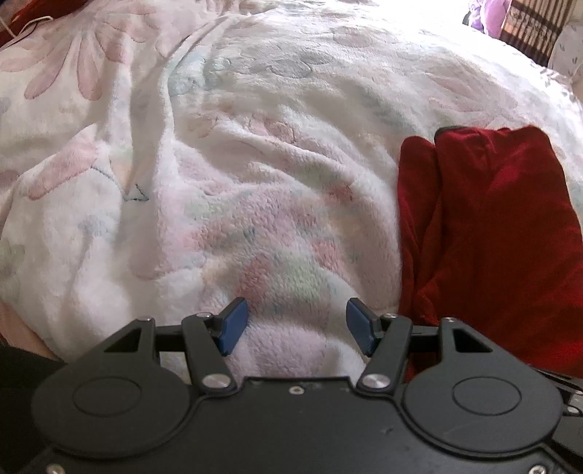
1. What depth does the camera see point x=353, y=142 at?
That's 29.6 centimeters.
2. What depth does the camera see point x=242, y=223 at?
That's 19.6 centimeters.
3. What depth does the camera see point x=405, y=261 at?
That's 19.5 centimeters.
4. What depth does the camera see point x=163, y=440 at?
That's 3.9 centimeters.
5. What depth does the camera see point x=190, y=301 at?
That's 15.3 centimeters.
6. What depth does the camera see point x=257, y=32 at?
That's 47.6 centimeters.
